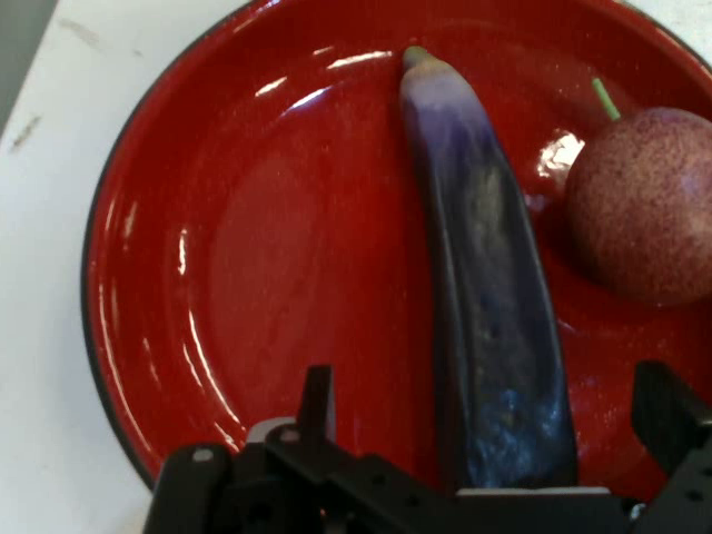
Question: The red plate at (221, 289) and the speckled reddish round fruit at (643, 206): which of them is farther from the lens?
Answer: red plate

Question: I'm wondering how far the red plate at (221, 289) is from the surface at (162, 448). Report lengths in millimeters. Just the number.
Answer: 67

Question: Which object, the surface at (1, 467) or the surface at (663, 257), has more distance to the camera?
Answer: surface at (1, 467)

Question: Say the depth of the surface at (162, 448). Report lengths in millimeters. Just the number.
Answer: 217

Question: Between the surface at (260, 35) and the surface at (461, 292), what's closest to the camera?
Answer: surface at (461, 292)

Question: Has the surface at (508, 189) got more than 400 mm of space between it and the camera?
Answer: no

